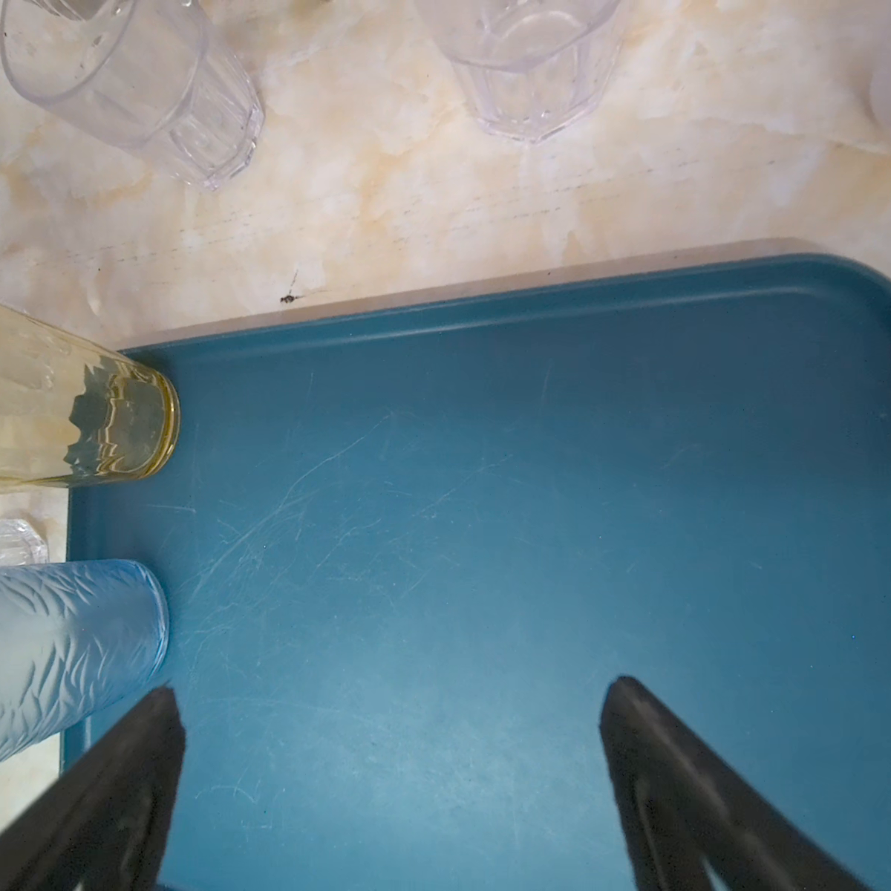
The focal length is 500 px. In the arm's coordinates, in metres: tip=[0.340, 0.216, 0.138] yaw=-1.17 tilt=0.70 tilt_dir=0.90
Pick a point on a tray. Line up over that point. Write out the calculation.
Tray: pixel (479, 506)
Going straight down, the gripper lands at: (507, 602)
Error right in the image ≈ -0.010 m
Error up in the image ≈ 0.037 m
Image right, in the arm's axes = (cos(yaw), sin(yaw)) = (cos(-1.17), sin(-1.17)) = (0.390, -0.921)
Image up, in the arm's axes = (-sin(yaw), cos(yaw)) = (0.921, 0.390)
Move = error right × image right + error up × image up = -0.010 × (0.390, -0.921) + 0.037 × (0.921, 0.390) = (0.030, 0.024) m
Goal = tip + move = (0.340, 0.216) + (0.030, 0.024) = (0.370, 0.240) m
Distance to move = √(0.030² + 0.024²) = 0.038 m
Lined up to begin with (within 0.02 m)? 0.038 ≥ 0.02, so no
